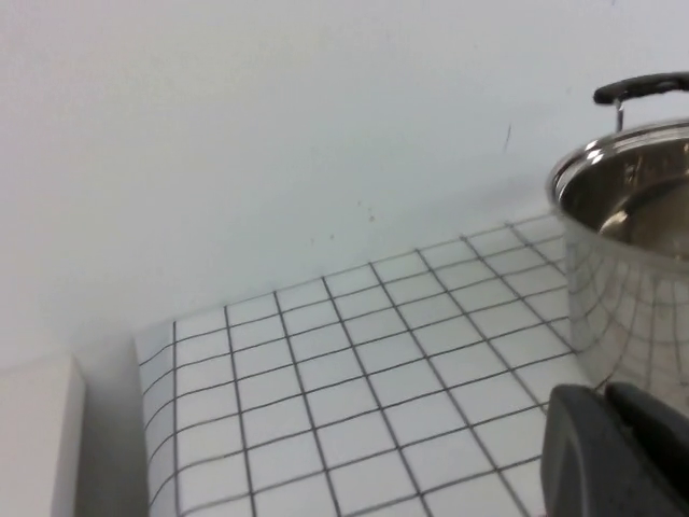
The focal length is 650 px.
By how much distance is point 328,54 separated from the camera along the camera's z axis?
0.568 meters

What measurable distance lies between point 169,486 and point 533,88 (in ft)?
1.590

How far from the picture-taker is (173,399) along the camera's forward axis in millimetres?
516

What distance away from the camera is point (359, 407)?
1.535ft

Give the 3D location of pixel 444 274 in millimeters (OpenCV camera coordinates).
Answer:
(98, 7, 614)

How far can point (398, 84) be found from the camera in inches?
23.58

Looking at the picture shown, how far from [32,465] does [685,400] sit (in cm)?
44.7

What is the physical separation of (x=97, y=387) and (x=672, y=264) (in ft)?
1.702

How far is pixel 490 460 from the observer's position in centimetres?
40.3

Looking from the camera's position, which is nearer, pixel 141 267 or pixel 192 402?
pixel 192 402

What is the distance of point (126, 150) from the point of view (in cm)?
55.3

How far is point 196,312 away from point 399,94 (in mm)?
284

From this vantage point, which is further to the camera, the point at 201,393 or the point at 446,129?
the point at 446,129

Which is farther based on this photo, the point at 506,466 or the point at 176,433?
the point at 176,433

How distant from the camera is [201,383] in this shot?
526 mm

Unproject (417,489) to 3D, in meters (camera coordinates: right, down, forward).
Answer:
(0.046, 0.134, 0.393)

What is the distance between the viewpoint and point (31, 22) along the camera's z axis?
499mm
